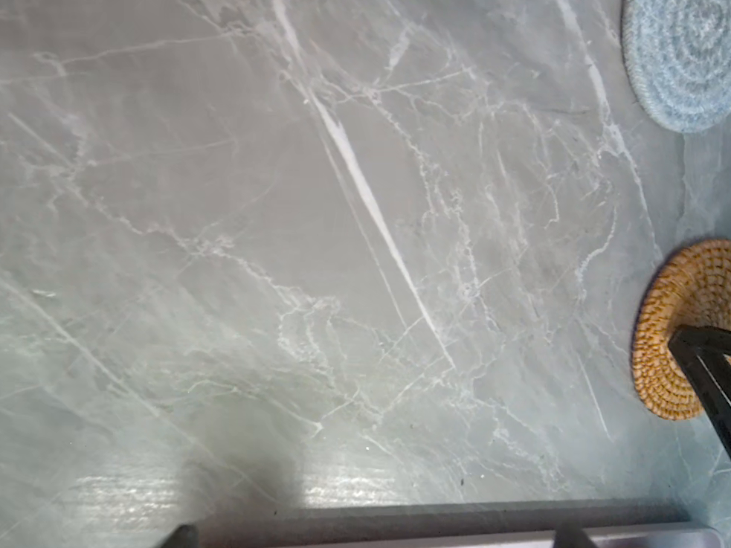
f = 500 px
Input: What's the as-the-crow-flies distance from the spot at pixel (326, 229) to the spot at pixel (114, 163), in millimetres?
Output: 79
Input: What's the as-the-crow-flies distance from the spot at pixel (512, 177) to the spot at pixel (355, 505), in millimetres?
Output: 164
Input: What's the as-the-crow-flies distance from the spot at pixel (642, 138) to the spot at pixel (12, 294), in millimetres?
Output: 286
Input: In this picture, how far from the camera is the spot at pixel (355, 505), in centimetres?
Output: 24.0
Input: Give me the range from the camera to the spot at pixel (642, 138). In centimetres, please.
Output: 25.7
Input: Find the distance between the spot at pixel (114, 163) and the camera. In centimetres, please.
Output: 17.4
